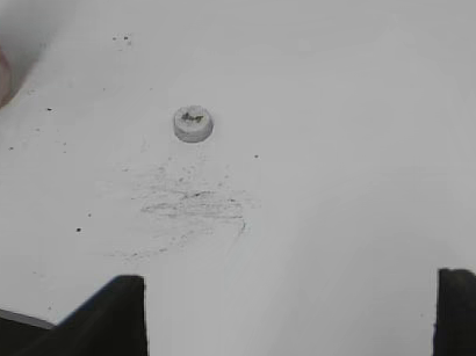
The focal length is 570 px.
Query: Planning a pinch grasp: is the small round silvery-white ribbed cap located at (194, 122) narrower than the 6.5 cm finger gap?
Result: yes
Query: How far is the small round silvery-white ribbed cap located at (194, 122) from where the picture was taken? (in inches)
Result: 17.6
